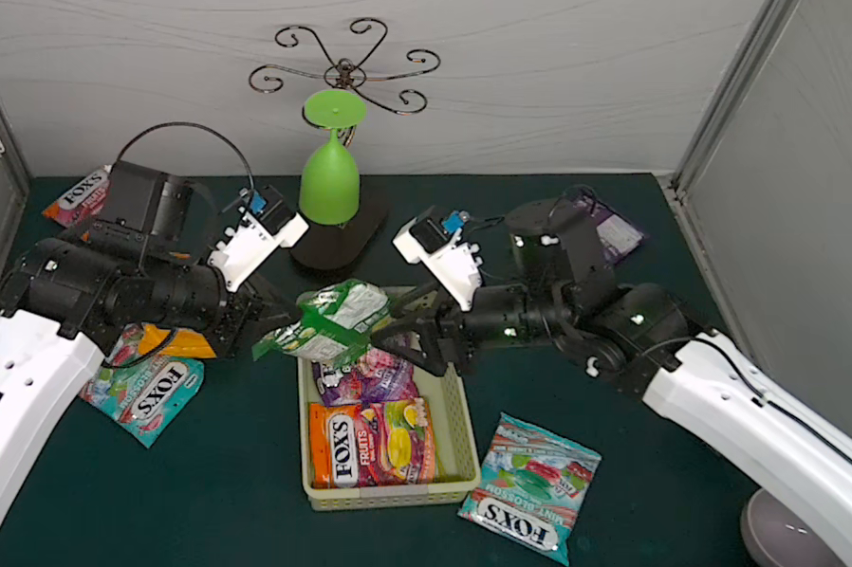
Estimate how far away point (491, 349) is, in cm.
63.1
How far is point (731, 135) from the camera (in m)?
1.166
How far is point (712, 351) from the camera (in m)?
0.484
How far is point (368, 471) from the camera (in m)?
0.877
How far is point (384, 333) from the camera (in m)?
0.666
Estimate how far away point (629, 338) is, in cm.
51.8
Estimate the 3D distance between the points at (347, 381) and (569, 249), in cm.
47.9
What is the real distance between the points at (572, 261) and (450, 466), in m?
0.455
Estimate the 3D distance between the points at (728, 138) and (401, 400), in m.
0.739
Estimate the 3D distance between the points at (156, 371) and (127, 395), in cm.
4.9
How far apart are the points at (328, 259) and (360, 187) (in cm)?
20.3
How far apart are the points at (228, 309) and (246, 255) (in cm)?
5.0
